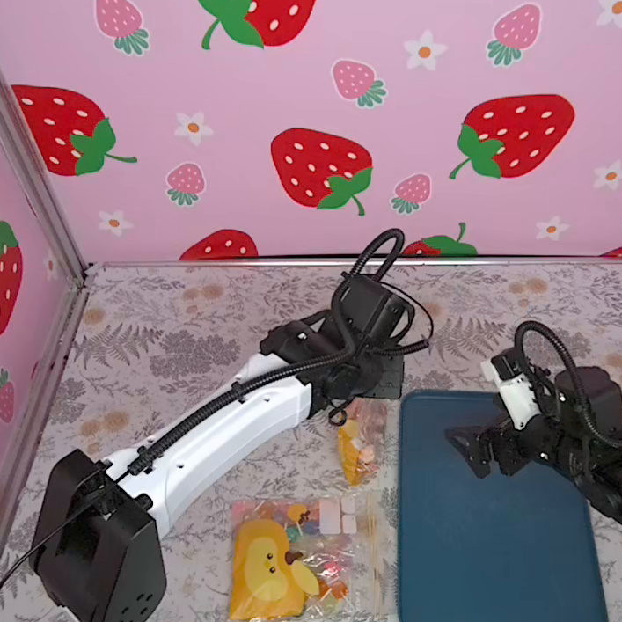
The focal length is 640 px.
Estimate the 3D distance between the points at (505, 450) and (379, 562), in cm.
25.7
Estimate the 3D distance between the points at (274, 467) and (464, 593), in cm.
32.7
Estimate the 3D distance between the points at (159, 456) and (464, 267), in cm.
87.8
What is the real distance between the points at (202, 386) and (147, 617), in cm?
58.7
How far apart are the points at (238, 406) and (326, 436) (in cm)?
49.5
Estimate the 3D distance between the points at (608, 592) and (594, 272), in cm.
61.5
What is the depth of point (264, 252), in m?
1.30
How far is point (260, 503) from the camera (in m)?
0.93
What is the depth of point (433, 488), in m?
0.94
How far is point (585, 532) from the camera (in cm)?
90.5
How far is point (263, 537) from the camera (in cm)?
88.5
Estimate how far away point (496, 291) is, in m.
1.21
